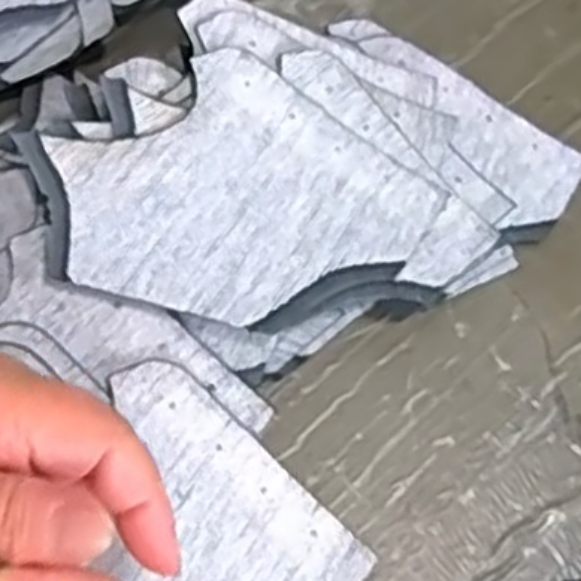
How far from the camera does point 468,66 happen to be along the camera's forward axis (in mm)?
420

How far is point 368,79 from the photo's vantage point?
1.277ft

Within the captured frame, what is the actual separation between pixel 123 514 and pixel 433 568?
0.13 metres

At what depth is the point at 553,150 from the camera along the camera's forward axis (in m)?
0.40

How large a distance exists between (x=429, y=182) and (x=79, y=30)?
0.15 metres

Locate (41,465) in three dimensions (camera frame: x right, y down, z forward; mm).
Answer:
(-64, 44, 261)

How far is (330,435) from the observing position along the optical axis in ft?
1.20

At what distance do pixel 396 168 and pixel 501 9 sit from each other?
111 mm

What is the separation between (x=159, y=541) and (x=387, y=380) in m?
0.12

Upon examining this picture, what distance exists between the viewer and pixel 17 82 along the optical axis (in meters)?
0.38

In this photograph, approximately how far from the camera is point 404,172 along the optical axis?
0.37m

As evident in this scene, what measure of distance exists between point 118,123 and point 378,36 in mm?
124

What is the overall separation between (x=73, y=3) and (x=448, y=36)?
0.523 feet

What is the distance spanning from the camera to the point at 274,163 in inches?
14.19

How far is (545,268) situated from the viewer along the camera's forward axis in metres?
0.39

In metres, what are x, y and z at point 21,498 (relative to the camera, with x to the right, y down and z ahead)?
(-0.066, 0.050, 0.251)

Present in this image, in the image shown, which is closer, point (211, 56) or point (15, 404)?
point (15, 404)

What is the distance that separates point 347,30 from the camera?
0.41 m

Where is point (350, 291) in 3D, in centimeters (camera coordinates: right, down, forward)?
(2.0, 0.0, 34.7)
